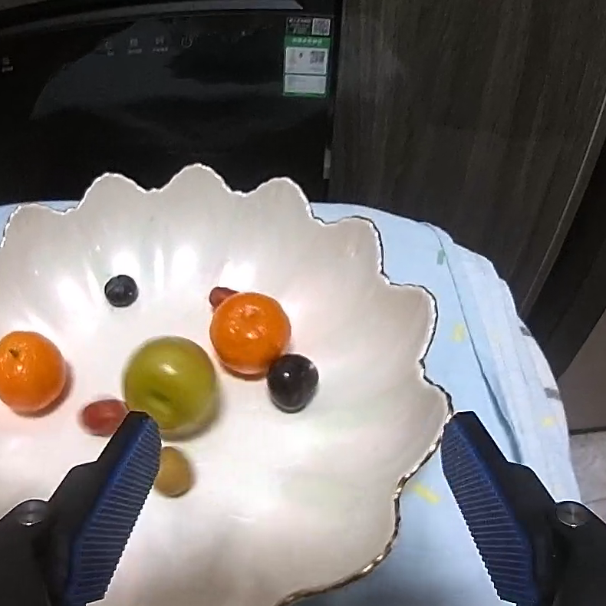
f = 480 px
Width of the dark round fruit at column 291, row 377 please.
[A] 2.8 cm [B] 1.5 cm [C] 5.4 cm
[A] 2.8 cm
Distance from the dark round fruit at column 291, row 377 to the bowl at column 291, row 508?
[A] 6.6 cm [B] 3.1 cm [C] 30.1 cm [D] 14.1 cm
[A] 6.6 cm
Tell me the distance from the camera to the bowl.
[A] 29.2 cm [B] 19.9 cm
[B] 19.9 cm
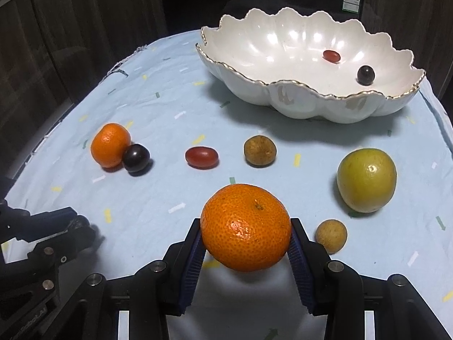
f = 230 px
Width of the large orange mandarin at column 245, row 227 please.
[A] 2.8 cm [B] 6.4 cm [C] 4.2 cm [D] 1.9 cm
[C] 4.2 cm
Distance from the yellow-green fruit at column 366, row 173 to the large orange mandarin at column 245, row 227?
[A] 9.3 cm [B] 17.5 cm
[A] 9.3 cm
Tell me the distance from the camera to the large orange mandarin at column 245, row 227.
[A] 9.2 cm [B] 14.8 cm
[A] 9.2 cm
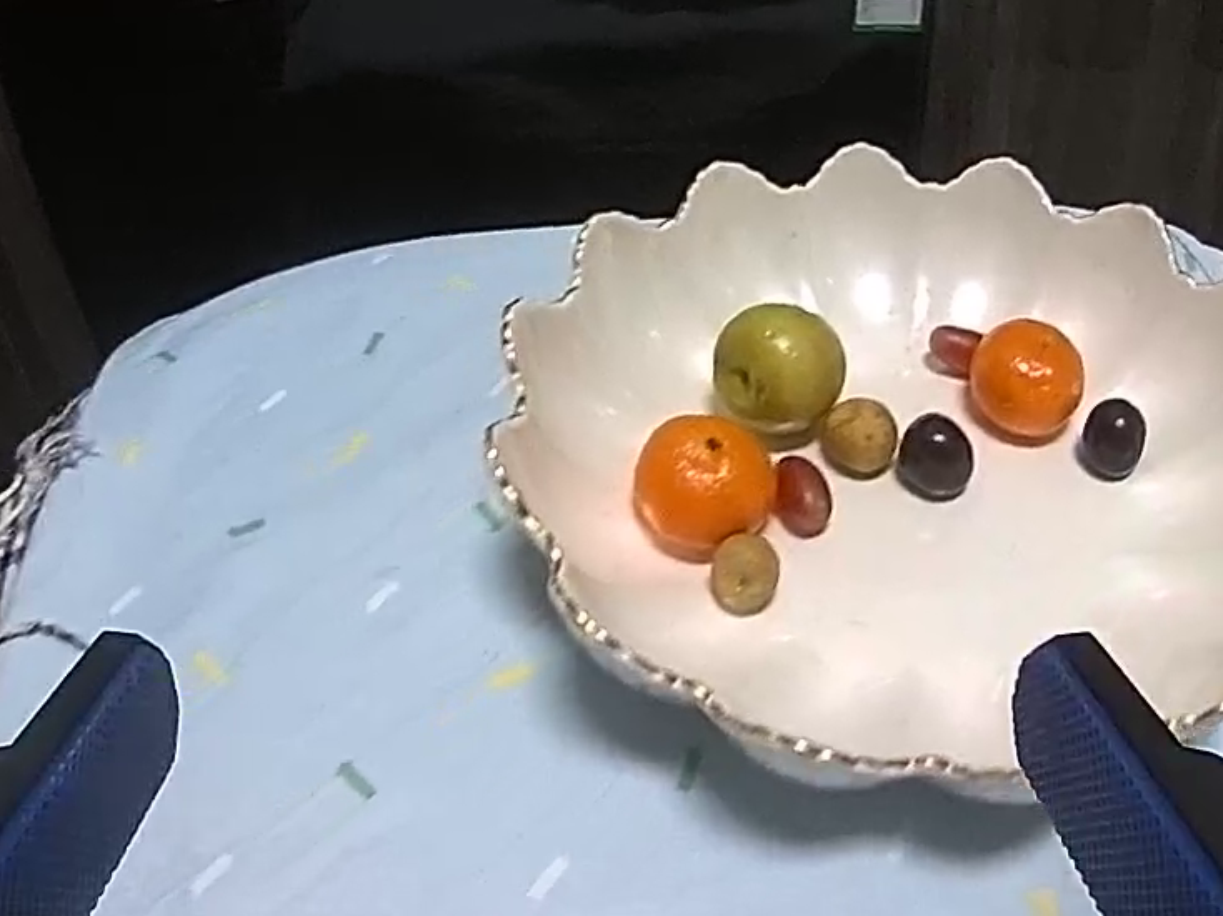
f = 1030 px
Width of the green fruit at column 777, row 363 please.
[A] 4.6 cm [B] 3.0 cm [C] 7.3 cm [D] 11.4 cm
[A] 4.6 cm
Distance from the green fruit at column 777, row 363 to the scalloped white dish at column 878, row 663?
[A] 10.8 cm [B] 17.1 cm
[A] 10.8 cm
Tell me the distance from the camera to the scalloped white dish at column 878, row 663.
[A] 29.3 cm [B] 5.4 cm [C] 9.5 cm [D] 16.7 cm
[A] 29.3 cm
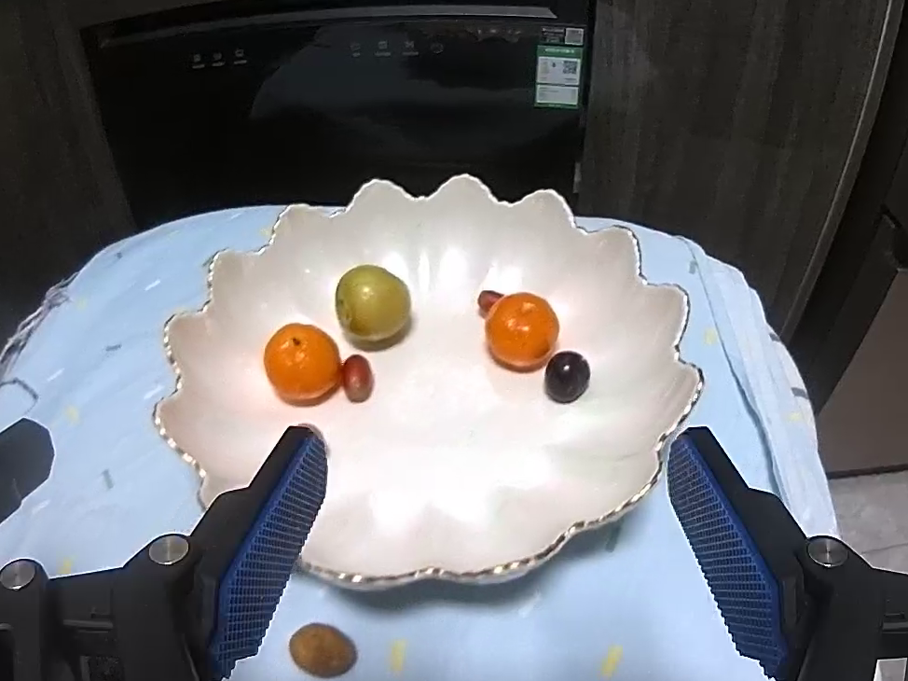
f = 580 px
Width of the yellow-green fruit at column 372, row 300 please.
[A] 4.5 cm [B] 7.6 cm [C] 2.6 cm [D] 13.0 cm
[A] 4.5 cm
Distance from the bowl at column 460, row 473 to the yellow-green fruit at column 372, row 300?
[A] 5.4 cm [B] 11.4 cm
[B] 11.4 cm
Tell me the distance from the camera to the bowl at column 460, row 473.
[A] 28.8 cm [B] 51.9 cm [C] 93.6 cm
[A] 28.8 cm
